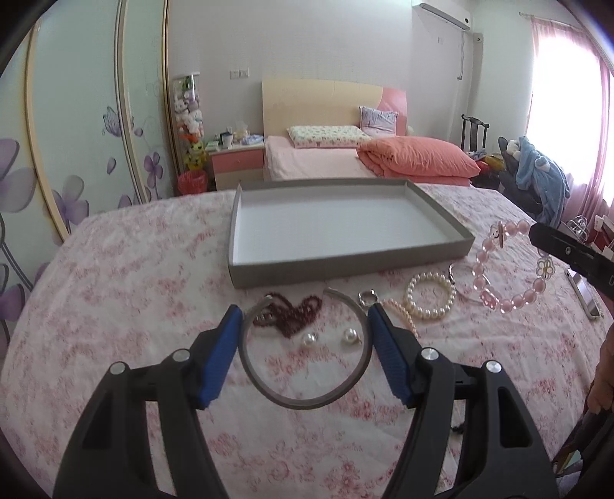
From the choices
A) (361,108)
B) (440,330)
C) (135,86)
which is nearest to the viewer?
(440,330)

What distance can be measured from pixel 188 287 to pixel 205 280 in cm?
2.2

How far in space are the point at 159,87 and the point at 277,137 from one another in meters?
1.212

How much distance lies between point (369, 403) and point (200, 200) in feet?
1.362

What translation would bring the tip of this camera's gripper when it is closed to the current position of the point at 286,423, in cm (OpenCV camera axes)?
(-1.4, 9.3, 1.0)

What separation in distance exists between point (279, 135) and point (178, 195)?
1.130m

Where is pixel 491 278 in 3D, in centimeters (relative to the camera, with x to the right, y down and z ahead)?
(26.4, 4.0, 25.8)

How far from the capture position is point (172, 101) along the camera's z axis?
151.6 centimetres

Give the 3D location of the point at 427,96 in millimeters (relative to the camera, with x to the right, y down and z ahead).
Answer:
(1404, -1783, 2023)

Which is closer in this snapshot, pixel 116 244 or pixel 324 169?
pixel 116 244

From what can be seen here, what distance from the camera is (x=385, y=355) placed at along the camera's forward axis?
0.084 m

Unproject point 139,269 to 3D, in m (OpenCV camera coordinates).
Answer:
(-0.224, 0.025, 0.260)

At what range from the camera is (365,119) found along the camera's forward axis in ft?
6.408

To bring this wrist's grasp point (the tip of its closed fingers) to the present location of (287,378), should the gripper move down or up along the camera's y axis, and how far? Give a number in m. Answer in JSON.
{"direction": "down", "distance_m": 0.069}

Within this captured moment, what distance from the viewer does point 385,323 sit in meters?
0.093

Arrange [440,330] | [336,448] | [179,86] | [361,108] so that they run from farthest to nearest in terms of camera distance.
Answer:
[361,108] > [179,86] > [440,330] > [336,448]

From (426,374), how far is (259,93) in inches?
90.90

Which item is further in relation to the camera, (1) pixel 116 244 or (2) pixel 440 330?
(1) pixel 116 244

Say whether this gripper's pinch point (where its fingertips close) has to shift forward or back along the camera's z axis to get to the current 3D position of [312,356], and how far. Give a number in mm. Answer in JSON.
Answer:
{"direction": "forward", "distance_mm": 58}

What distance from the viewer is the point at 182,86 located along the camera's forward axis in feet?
4.672

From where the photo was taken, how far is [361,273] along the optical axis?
0.867 feet

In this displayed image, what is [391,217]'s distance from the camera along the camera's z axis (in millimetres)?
369

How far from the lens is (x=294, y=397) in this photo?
157 mm

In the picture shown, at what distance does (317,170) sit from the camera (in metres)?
1.368

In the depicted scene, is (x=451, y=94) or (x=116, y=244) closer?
(x=116, y=244)

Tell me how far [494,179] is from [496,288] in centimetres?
238.2

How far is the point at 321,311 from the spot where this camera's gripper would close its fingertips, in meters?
0.100
